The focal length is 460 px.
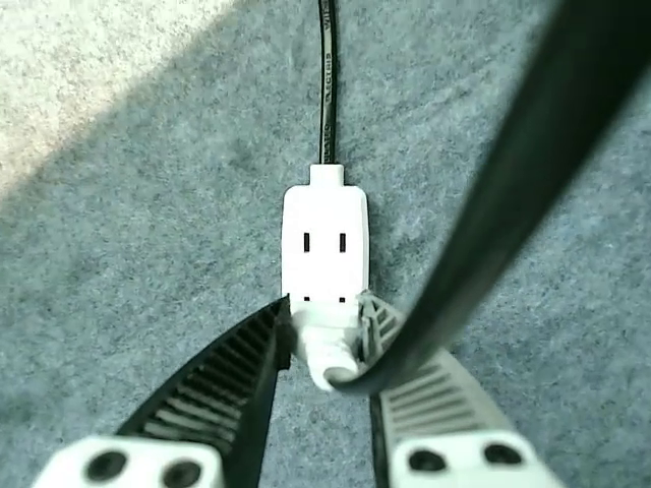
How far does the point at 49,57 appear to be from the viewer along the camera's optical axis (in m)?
0.164

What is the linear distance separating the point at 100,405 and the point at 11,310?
0.053 m

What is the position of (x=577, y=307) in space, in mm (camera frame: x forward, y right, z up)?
(168, 92, -23)

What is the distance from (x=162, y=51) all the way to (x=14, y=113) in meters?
0.062

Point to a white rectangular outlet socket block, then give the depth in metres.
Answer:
(326, 250), 0.150 metres

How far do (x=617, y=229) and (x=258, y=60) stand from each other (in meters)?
0.138

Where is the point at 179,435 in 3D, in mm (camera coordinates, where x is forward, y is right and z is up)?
(80, -25, -33)

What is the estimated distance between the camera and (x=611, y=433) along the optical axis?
18.1 cm

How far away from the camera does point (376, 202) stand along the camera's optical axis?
0.547 feet

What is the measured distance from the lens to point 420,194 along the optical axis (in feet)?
0.540

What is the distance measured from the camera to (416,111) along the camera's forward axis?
159 millimetres

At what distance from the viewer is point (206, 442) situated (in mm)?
79

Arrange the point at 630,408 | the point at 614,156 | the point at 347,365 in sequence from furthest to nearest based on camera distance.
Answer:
1. the point at 630,408
2. the point at 614,156
3. the point at 347,365

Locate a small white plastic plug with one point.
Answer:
[328,354]

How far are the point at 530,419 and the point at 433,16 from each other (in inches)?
6.05

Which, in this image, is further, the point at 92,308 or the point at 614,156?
the point at 92,308

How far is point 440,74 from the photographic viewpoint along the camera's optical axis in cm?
15.6

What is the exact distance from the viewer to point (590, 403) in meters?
0.178
